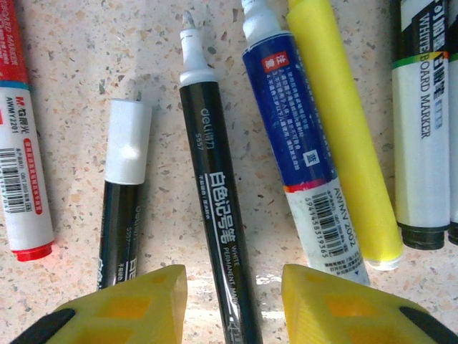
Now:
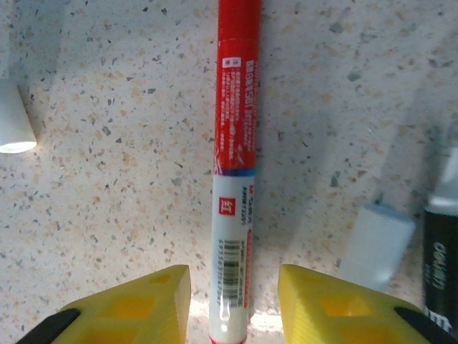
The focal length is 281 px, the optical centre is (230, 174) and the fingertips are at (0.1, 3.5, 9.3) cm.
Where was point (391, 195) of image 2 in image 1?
[147, 93]
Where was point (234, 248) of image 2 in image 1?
[10, 155]
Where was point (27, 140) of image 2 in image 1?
out of view
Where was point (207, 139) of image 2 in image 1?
out of view
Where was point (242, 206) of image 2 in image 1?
[9, 115]
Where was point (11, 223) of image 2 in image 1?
out of view
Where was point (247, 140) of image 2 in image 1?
[2, 54]
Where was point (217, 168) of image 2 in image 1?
out of view
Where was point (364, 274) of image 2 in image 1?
[114, 155]
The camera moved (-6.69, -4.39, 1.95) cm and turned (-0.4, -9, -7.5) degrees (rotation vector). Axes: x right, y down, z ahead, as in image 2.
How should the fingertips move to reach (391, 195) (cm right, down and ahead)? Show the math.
Match in image 1: (147, 93)
Lens distortion: small
Without the rotation = (147, 93) rotated by (0.4, 9, 7.5) degrees = (204, 86)
Parallax in x = 204 − 391 = -187 px
Pixels from centre = 204 − 230 = -26 px
Depth = (focal length × move right − pixels from centre × move ahead) / parallax = (281 × (-6.69) − (-26) × 1.95) / (-187) = (-1879.89 − (-50.7)) / (-187) = -1829.19 / (-187) = 9.8 cm
Right of the camera = (x − centre x) × depth / focal length = (391 − 230) × 9.8 / 281 = 5.6 cm
Down from the camera = (y − centre y) × depth / focal length = (195 − 174) × 9.8 / 281 = 0.7 cm
Offset = (right, down, depth) − fingertips = (5.6, 0.7, 9.8) − (0.1, 3.5, 9.3) = (5.5, -2.8, 0.5) cm
Between the fingers? no
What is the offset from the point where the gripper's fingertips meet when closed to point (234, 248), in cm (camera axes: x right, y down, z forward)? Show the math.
Match in image 1: (10, 155)
Lens distortion: small
Without the rotation = (10, 155) rotated by (0.4, 9, 7.5) degrees = (78, 132)
Parallax in x = 78 − 234 = -156 px
Pixels from centre = 78 − 230 = -152 px
Depth = (focal length × move right − pixels from centre × move ahead) / parallax = (281 × (-6.69) − (-152) × 1.95) / (-156) = (-1879.89 − (-296.4)) / (-156) = -1583.49 / (-156) = 10.2 cm
Right of the camera = (x − centre x) × depth / focal length = (234 − 230) × 10.2 / 281 = 0.1 cm
Down from the camera = (y − centre y) × depth / focal length = (248 − 174) × 10.2 / 281 = 2.7 cm
Offset = (right, down, depth) − fingertips = (0.1, 2.7, 10.2) − (0.1, 3.5, 9.3) = (0.0, -0.8, 0.9) cm
Between the fingers? maybe
